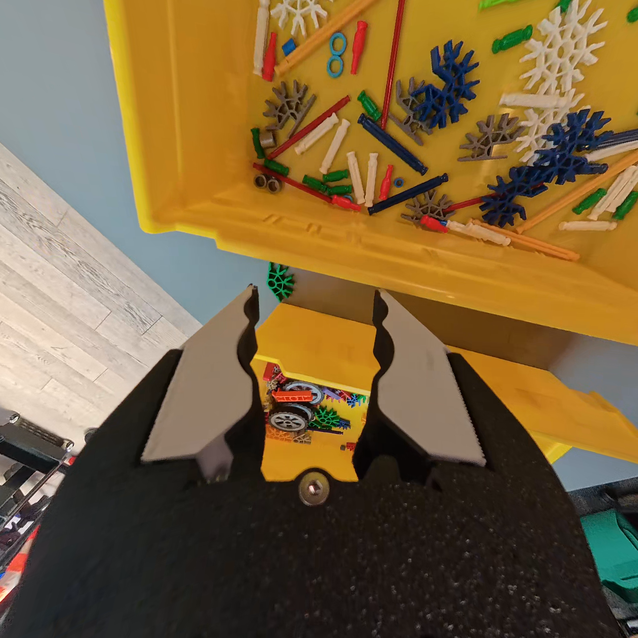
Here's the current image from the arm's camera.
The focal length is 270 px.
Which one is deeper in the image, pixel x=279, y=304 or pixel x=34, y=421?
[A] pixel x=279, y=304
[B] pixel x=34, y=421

B

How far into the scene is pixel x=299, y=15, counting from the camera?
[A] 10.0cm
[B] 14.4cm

B

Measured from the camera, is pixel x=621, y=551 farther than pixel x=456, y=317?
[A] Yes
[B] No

A

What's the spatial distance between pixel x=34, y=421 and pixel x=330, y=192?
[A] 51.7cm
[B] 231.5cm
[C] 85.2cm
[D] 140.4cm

B

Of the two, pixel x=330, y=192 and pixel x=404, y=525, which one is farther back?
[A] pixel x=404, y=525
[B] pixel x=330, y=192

B

